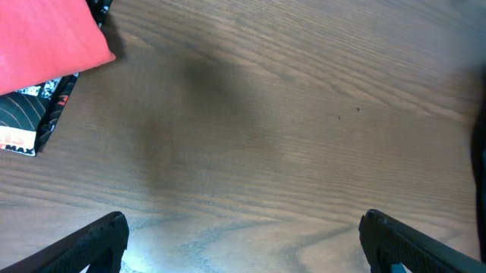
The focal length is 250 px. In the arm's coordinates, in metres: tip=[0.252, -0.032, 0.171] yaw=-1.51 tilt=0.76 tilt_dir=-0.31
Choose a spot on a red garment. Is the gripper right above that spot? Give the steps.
Red garment: pixel (53, 42)
Going straight down, the gripper lands at: (188, 205)
Error right in the picture ~ -0.123 m
Error up in the picture ~ 0.130 m
Picture right, in the arm's axes = (cos(yaw), sin(yaw)) = (cos(-1.51), sin(-1.51)) = (0.061, -0.998)
Picture up, in the arm's axes = (-sin(yaw), cos(yaw)) = (0.998, 0.061)
Move = error right * picture right + error up * picture up = -0.123 * (0.061, -0.998) + 0.130 * (0.998, 0.061) = (0.122, 0.131) m
New position = tip + move = (0.252, -0.032) + (0.122, 0.131) = (0.374, 0.099) m
Length of the move = sqrt(0.122**2 + 0.131**2) = 0.179 m
Lined up (within 0.02 m)? 0.179 >= 0.02, so no
